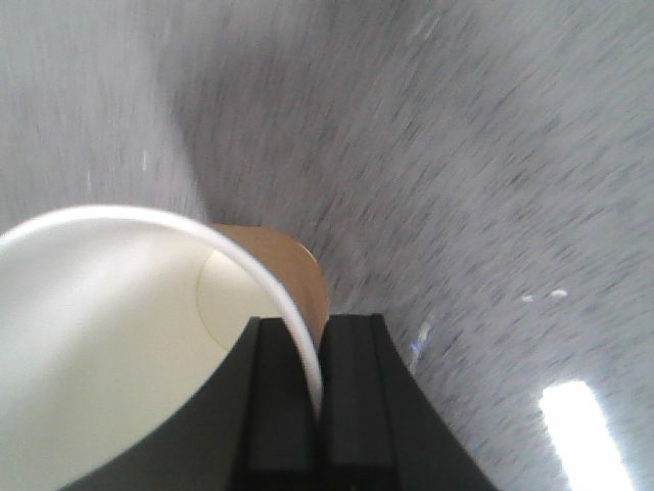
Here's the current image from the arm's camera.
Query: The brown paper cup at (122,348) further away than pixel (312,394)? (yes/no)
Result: yes
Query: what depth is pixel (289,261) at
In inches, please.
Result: 8
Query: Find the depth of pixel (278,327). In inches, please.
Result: 4
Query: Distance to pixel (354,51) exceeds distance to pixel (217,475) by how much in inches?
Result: 8
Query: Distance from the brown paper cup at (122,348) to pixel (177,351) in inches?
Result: 1
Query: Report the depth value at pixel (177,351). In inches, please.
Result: 7
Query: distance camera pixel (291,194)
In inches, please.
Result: 11
